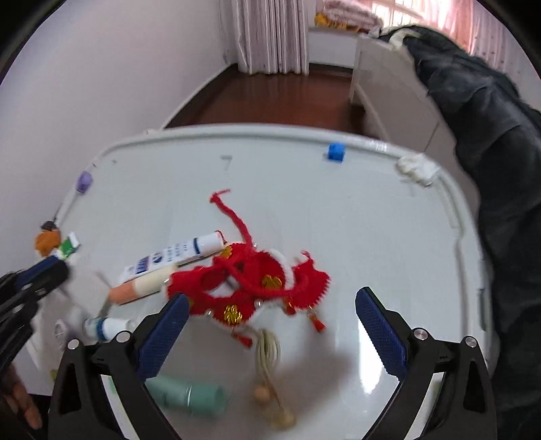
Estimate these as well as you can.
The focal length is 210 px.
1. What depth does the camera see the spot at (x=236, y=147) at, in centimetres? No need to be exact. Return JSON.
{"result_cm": 25}
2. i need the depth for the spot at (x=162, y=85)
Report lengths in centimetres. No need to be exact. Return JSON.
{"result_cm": 68}
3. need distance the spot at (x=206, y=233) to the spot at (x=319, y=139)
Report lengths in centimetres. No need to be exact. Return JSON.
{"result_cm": 18}
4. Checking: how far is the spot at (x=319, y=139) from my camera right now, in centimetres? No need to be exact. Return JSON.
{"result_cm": 24}
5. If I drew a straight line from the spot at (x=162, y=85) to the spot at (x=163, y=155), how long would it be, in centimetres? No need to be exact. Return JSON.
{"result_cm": 81}
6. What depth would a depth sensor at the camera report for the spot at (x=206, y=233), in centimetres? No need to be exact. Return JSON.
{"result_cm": 19}
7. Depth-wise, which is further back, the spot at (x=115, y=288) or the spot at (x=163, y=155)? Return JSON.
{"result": "spot at (x=163, y=155)"}
